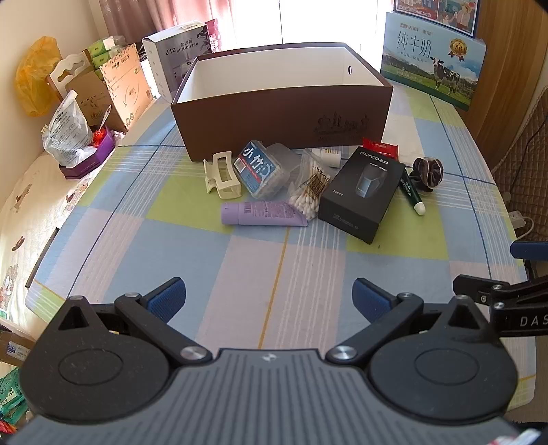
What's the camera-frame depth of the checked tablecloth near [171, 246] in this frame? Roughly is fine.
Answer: 33 centimetres
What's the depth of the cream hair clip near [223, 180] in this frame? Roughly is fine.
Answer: 37 centimetres
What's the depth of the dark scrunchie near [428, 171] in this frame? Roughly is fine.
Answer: 31 centimetres
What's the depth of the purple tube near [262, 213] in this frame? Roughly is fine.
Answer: 32 centimetres
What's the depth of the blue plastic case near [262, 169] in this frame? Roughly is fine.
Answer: 34 centimetres
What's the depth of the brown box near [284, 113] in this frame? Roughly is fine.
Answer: 36 centimetres
